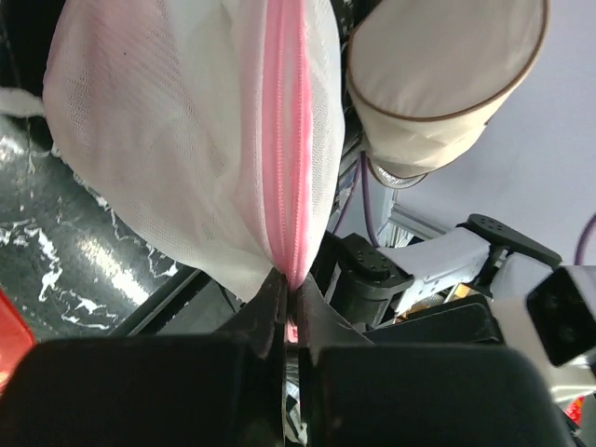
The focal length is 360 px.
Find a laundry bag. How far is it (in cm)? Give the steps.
Position in the image: (435, 65)
Edges: (350, 92), (511, 92)
Apparent span = 511 - 350 = 161 px
Physical span ≈ 13.3 cm
Distance = focal length * physical span / apparent span = 360 * 13.3 / 161 = 29.7 cm
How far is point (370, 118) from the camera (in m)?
0.334
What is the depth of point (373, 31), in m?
0.338
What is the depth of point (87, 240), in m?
0.227
